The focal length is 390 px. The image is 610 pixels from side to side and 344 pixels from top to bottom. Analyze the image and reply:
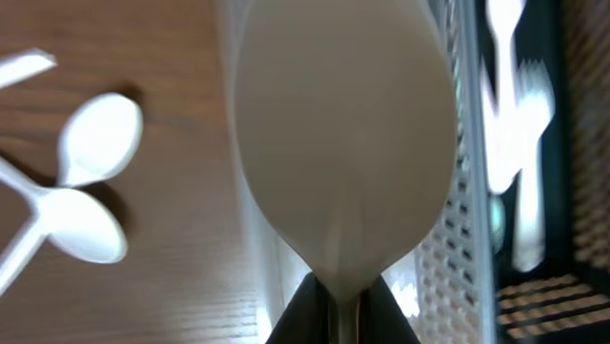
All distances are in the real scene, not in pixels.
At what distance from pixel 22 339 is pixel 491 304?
0.305m

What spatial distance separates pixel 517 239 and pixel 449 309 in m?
0.095

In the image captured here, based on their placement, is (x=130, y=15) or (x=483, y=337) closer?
(x=483, y=337)

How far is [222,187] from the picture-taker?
28.4 cm

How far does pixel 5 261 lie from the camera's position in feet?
0.910

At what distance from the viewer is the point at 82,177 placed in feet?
0.884

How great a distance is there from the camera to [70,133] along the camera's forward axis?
26.4 cm

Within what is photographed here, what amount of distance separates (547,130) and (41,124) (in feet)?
1.174

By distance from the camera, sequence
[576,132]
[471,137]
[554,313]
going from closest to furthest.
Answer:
[471,137] < [554,313] < [576,132]

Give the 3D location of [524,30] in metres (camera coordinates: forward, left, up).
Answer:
(0.277, -0.166, 0.106)

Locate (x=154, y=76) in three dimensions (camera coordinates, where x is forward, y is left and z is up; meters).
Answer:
(0.272, 0.101, 0.065)

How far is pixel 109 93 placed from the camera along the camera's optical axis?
0.889 feet

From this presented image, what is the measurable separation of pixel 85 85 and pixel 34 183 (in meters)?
0.072

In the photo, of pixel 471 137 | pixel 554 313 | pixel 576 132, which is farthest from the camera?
pixel 576 132

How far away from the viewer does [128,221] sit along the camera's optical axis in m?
0.282

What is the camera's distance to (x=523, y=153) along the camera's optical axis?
0.286 m

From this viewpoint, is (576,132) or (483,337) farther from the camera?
(576,132)

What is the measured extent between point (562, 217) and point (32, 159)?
383 mm

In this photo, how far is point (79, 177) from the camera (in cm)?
26.9

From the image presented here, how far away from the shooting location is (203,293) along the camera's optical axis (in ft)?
0.959

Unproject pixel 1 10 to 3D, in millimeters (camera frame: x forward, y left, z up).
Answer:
(260, 191, 103)

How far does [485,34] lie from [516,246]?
164 millimetres

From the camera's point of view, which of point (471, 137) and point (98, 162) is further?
point (98, 162)
